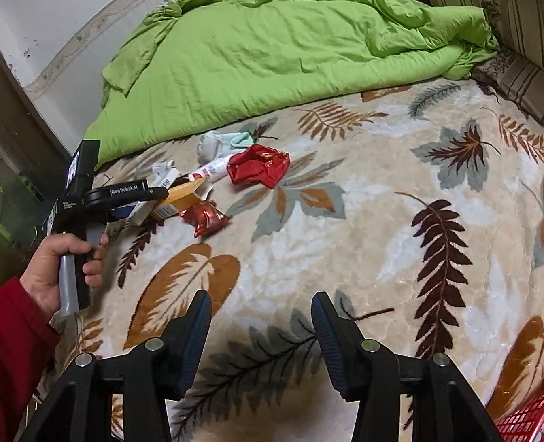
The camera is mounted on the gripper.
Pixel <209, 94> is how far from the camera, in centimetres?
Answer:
49.5 cm
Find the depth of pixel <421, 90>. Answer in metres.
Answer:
0.394 m
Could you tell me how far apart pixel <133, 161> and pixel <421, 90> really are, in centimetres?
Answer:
68.5 cm
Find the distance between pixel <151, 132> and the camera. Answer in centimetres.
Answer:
53.9 cm
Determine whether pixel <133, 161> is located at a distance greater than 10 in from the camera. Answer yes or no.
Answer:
yes
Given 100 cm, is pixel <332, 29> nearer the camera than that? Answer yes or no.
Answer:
yes
